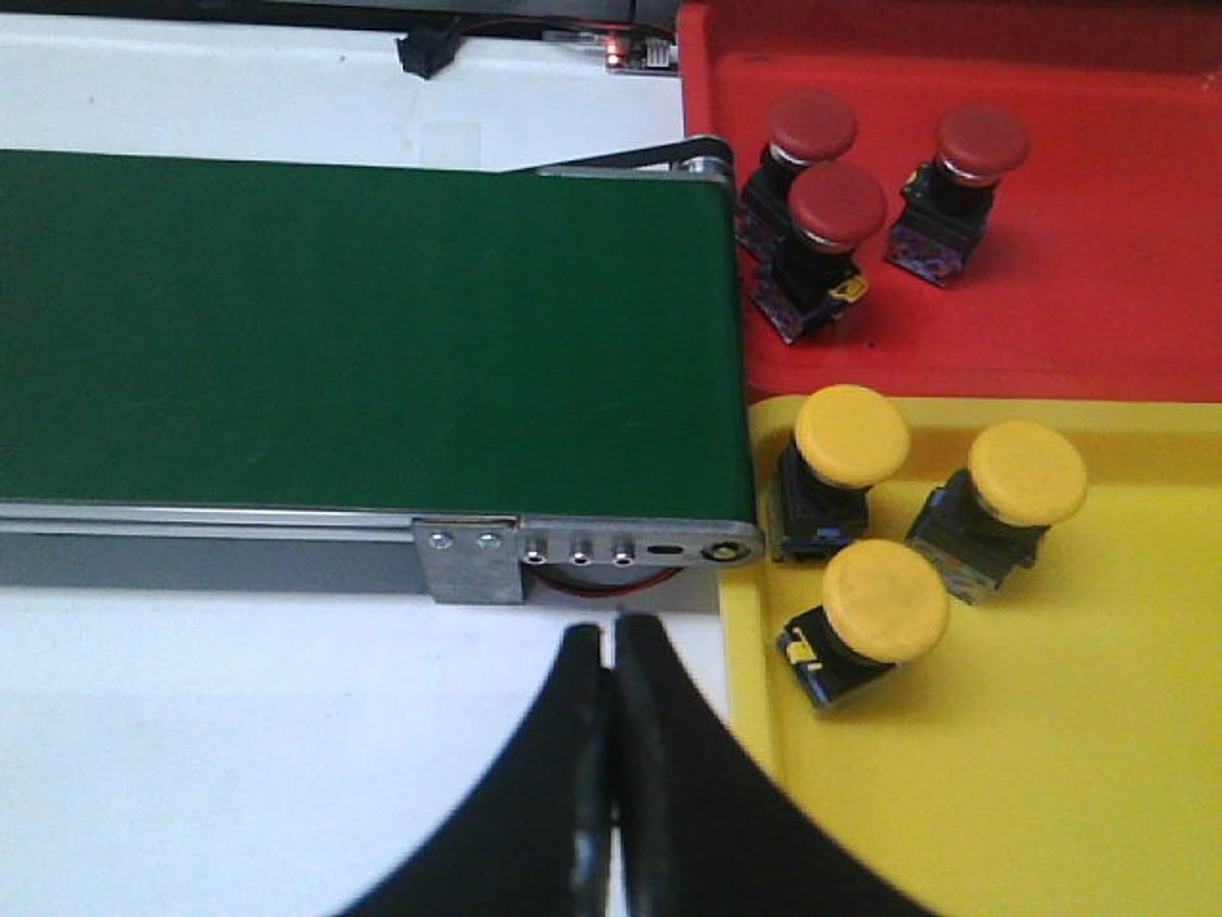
[request] If a crop box centered on the red button at pixel <812, 123> were slid until it was centered on the yellow cap at pixel <1028, 472>, would it slide right or left?
[reply] right
[request] Should someone behind the camera, looking the same way, grab the yellow cap at pixel <1028, 472> with their left or right hand to avoid reaching across their body?
[reply] right
[request] If this photo were flipped top-to-bottom, on which side of centre would the red button at pixel <812, 123> be: left or right?
[reply] right
